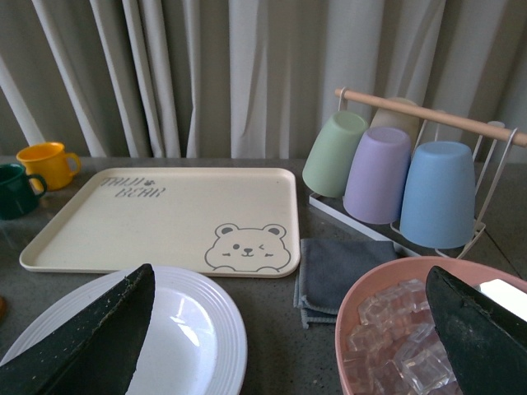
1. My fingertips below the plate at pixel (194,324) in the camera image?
no
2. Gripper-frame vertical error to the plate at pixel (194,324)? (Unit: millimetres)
down: 212mm
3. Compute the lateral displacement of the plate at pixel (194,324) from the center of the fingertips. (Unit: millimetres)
left: 80mm
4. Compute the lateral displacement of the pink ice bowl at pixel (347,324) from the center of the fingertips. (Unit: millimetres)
right: 61mm
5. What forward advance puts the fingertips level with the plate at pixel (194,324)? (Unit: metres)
around 0.154m
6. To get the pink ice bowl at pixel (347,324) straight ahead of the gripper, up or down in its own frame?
down
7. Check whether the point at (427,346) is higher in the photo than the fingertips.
no
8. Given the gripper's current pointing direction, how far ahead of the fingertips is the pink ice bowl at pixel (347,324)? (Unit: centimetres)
around 10.5cm
